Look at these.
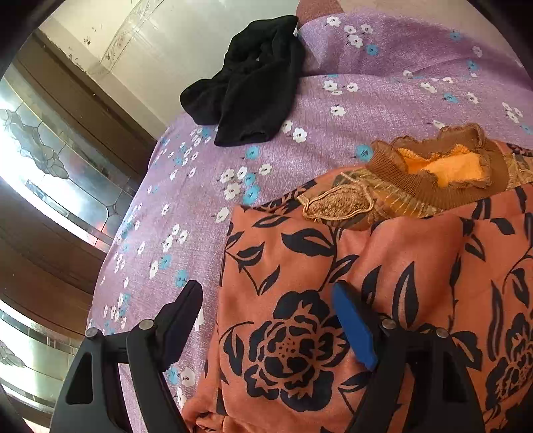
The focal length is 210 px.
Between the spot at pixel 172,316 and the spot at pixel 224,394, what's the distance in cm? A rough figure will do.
8 cm
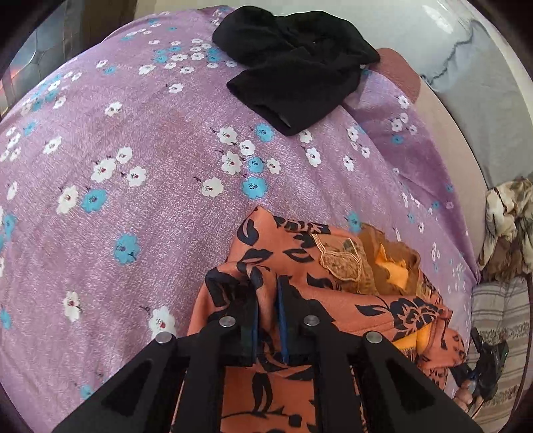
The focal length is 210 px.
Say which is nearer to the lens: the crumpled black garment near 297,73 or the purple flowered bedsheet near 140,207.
the purple flowered bedsheet
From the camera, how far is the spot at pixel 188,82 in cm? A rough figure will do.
20 cm
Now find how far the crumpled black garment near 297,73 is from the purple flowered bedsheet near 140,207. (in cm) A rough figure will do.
25 cm
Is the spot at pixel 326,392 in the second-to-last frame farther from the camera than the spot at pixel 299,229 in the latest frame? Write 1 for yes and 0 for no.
0
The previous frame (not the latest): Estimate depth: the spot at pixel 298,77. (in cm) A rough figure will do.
27 cm
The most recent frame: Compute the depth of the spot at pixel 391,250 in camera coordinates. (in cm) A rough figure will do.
24 cm
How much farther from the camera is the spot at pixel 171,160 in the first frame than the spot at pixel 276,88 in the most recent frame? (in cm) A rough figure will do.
19 cm
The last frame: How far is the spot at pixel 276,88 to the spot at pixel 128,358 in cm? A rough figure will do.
32 cm
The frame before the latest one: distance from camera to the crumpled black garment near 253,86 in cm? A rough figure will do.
27 cm
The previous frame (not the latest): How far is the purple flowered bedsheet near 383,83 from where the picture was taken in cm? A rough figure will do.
19 cm
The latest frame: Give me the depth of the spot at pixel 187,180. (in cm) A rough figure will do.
16 cm
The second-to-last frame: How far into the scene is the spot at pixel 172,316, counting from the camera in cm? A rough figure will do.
8 cm
